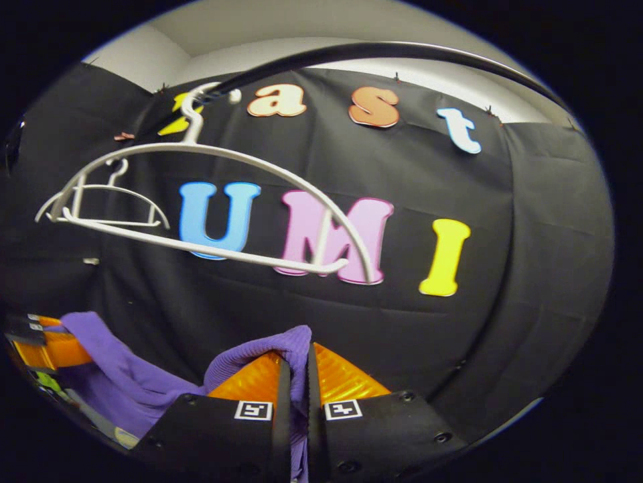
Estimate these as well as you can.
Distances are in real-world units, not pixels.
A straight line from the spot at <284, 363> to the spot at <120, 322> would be 0.977 metres long.
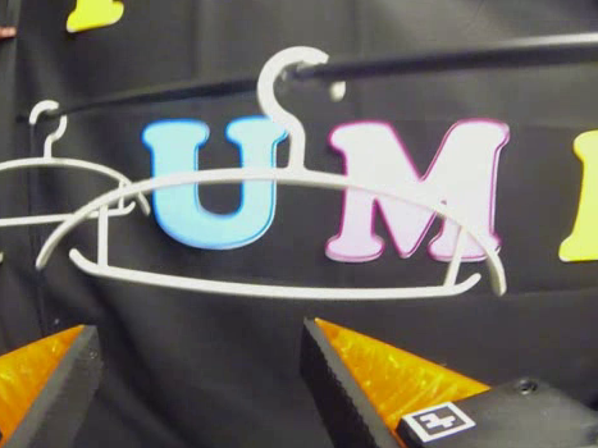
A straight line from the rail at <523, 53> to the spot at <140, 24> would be 0.843 metres long.
